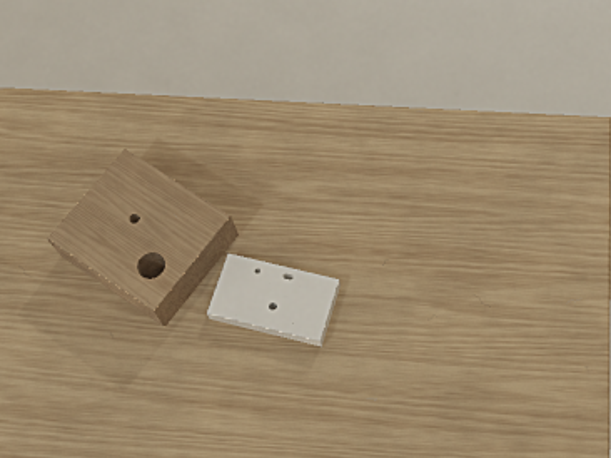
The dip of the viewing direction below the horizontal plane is 64 degrees.
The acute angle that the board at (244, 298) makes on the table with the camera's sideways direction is 17 degrees.
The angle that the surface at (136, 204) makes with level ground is 1 degree.
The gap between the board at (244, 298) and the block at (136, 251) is 0.9 cm.
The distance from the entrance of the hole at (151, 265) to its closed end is 3.3 cm.
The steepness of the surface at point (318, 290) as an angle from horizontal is 0 degrees.
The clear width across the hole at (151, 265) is 2.4 cm.
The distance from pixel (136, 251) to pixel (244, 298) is 9.7 cm.
